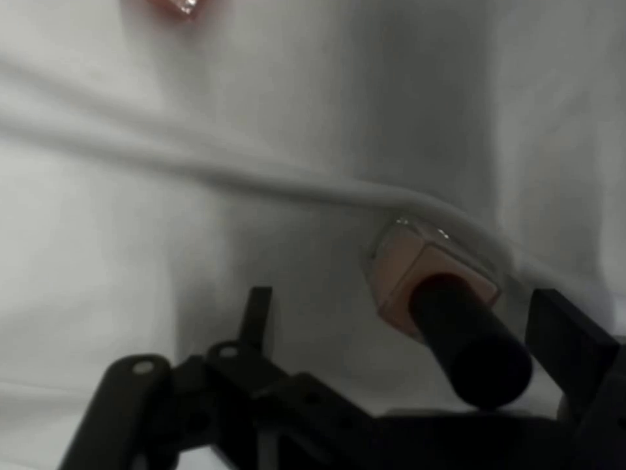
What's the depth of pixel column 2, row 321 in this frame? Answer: 17.7 cm
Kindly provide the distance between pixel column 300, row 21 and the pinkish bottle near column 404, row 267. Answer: 8.3 cm
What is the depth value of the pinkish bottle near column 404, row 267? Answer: 14.2 cm
